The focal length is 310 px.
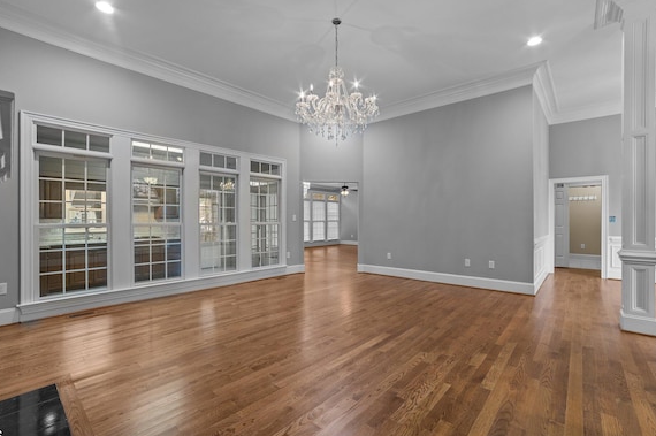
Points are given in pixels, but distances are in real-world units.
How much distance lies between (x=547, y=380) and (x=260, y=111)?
19.1ft

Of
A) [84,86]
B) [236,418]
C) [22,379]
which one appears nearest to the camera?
[236,418]

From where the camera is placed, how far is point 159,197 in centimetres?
490

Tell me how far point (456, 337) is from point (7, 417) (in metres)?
3.23

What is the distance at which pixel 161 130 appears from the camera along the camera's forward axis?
15.7 ft

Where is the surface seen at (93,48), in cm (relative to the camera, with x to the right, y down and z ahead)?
(-308, -223, 410)

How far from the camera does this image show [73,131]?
160 inches

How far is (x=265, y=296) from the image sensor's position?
4845 mm

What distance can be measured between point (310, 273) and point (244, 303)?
2611 millimetres

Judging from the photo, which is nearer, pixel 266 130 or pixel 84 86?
pixel 84 86

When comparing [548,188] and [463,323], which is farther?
[548,188]

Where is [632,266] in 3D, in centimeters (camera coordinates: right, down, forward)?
(324, 51, 327)

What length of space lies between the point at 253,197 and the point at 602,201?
6910 mm

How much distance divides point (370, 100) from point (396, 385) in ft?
10.9

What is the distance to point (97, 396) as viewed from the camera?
215 cm

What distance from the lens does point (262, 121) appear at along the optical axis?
6135mm

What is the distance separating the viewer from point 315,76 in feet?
16.6

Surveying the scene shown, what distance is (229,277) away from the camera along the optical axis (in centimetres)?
562

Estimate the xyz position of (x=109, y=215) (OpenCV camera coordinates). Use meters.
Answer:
(-3.02, -0.04, 4.35)

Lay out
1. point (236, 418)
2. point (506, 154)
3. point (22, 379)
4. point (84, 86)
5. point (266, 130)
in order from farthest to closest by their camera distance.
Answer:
point (266, 130)
point (506, 154)
point (84, 86)
point (22, 379)
point (236, 418)

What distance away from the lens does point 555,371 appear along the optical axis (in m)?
2.46

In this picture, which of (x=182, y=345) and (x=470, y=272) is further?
(x=470, y=272)

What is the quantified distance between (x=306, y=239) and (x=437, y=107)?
335 inches
